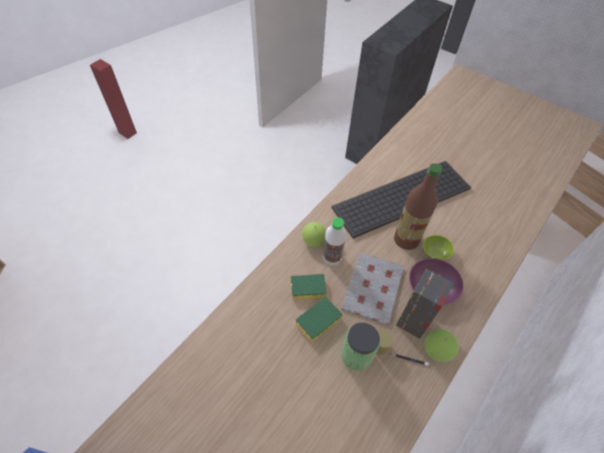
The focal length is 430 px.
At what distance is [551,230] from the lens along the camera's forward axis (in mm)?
2305

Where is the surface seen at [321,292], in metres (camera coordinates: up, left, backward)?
(-0.175, -0.052, -1.135)

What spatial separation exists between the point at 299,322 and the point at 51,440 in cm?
128.9

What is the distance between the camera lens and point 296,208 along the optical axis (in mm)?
2352

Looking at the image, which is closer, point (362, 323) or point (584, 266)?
point (362, 323)

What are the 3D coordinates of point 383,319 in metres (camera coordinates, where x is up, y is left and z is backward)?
(-0.242, -0.212, -1.111)

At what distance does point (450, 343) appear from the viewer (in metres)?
1.018

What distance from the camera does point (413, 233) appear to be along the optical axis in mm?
1186

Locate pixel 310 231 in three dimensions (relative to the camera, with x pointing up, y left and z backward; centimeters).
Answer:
(-1.5, -2.5, -120.4)

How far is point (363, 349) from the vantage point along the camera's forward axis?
37.19 inches

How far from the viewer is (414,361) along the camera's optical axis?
105.4cm

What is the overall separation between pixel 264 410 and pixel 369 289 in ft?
1.359

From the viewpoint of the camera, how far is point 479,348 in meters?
1.916

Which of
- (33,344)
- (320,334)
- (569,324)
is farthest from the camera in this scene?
(33,344)

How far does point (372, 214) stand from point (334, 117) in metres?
1.637

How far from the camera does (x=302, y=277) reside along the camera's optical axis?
116.0 cm

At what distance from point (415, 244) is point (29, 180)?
226.2 centimetres

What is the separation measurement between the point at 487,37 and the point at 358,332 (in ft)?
4.230

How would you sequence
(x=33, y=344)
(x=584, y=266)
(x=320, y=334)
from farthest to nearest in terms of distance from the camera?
(x=33, y=344)
(x=584, y=266)
(x=320, y=334)

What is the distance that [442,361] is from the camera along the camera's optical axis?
1.037 metres

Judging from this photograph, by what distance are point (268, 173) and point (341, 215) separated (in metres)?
1.270

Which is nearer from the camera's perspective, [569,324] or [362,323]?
[362,323]
